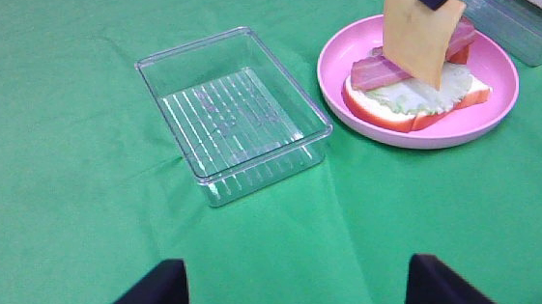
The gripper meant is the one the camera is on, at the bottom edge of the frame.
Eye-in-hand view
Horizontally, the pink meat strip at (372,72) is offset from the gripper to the right.
